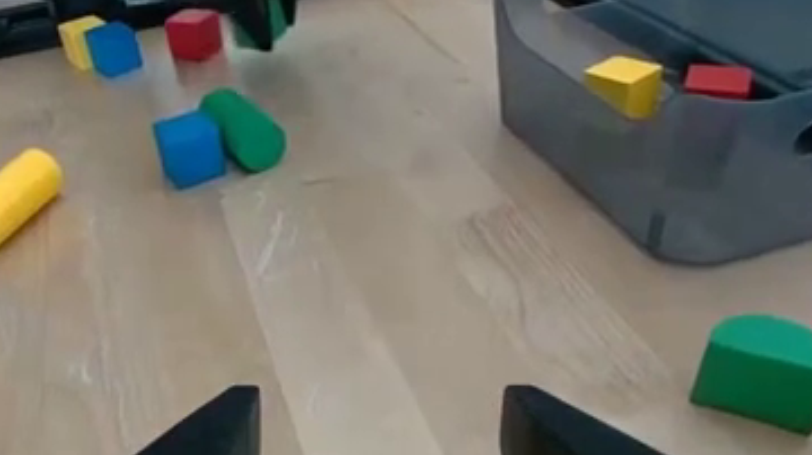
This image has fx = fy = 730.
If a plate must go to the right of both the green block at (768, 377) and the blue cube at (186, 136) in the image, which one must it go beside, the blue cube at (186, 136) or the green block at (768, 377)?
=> The green block
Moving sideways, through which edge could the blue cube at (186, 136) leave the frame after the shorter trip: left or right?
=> Left
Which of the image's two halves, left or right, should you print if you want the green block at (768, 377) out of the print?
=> Left
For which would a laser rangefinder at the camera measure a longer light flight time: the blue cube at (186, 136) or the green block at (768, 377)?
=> The blue cube
